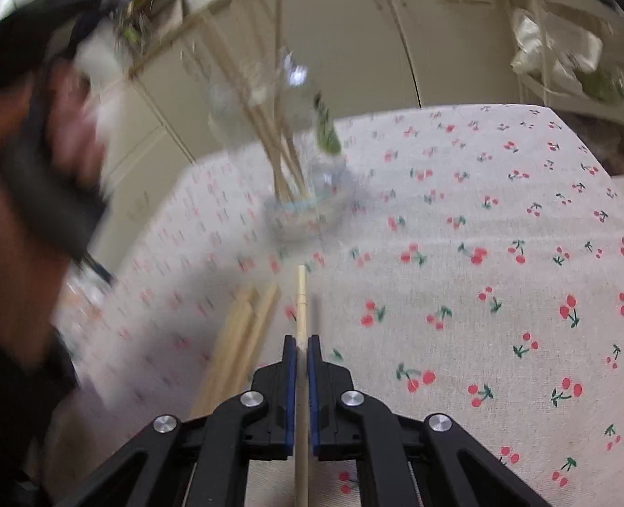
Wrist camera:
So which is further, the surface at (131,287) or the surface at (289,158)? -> The surface at (131,287).
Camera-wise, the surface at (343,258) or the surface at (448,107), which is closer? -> The surface at (343,258).
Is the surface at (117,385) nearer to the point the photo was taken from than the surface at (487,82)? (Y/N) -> Y.
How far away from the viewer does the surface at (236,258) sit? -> ~21.5 cm.
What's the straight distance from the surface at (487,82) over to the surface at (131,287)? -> ~99.1 cm.
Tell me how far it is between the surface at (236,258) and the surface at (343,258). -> ~8.9 cm.
